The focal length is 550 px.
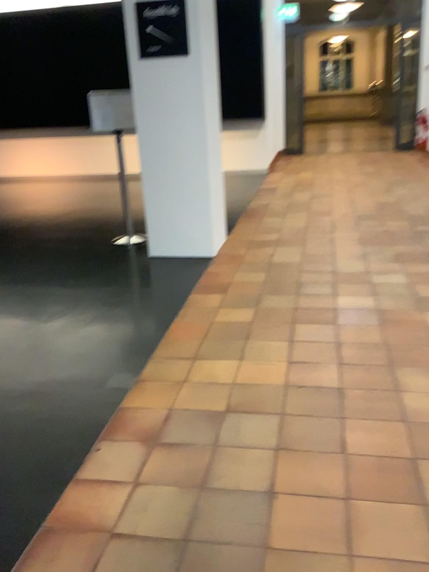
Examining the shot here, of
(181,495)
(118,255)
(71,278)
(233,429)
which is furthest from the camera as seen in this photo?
(118,255)

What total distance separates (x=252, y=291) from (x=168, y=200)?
4.45 ft

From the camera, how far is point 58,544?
173cm

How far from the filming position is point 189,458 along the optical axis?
6.88ft

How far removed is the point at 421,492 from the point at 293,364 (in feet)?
3.29

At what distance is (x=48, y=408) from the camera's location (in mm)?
2492

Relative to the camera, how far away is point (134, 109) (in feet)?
14.6

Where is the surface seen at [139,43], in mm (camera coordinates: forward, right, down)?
(4275, -575, -1865)

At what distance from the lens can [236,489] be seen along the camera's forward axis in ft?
6.27

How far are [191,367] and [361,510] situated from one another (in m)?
1.22

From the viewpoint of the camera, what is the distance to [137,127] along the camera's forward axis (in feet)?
14.8

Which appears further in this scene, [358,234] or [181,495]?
[358,234]

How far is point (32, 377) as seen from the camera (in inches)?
109

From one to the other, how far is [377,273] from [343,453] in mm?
2097

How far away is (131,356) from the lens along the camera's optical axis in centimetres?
295

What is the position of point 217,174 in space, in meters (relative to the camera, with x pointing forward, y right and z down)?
(4.63, 0.03, -0.93)

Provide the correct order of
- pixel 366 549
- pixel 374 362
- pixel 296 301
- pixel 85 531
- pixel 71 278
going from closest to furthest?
pixel 366 549, pixel 85 531, pixel 374 362, pixel 296 301, pixel 71 278

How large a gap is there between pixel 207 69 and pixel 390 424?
3.10 m

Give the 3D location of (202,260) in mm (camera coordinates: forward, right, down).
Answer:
(4509, -99, -209)

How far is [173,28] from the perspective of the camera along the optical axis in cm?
418

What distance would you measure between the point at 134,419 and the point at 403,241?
3059mm

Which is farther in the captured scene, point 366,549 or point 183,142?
point 183,142
